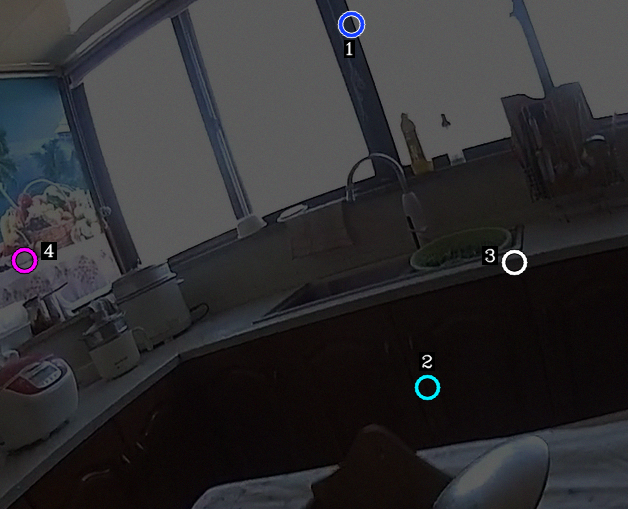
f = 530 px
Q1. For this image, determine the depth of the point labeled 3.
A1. approx. 4.0 feet

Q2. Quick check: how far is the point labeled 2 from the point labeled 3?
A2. approx. 1.4 feet

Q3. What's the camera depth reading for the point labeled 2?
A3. approx. 4.5 feet

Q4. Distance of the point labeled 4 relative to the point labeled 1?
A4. approx. 5.2 feet

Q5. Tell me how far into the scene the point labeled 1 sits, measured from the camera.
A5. approx. 6.5 feet

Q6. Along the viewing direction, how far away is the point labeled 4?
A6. approx. 6.5 feet

